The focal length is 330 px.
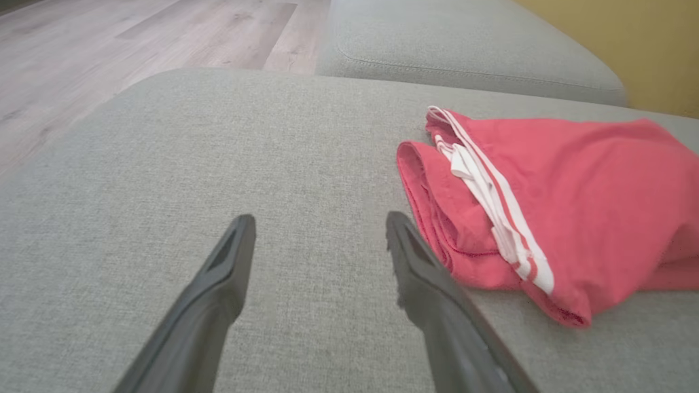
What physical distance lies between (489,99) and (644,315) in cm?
25.8

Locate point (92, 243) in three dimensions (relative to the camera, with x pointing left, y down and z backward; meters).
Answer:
(0.153, 0.028, -0.183)

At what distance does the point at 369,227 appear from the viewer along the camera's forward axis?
21.0 cm

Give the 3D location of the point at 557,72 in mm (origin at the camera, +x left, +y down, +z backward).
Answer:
(-353, -211, -587)

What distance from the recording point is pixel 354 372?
0.152m

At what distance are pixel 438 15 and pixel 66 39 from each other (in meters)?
1.600

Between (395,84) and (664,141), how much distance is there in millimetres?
251

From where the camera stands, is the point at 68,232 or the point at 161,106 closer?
the point at 68,232

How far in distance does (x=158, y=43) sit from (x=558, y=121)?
162.1 centimetres

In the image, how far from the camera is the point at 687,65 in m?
0.556

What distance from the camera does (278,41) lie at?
1533 millimetres

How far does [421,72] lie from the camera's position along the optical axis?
1.853 ft

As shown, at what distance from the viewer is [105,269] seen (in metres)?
0.172

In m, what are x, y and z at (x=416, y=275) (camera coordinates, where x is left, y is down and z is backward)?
(-0.016, 0.019, -0.083)

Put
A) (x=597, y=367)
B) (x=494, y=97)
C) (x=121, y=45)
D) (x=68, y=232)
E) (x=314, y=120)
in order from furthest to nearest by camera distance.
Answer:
1. (x=121, y=45)
2. (x=494, y=97)
3. (x=314, y=120)
4. (x=68, y=232)
5. (x=597, y=367)

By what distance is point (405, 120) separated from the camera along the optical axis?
31.5 cm

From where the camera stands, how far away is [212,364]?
0.069 m

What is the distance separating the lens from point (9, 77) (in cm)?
102.7

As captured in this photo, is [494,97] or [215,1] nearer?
[494,97]

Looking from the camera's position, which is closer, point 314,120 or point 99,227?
point 99,227

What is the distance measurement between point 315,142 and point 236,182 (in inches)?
2.98

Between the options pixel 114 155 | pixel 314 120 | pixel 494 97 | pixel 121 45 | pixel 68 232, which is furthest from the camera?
pixel 121 45

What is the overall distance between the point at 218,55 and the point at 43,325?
4.687 ft
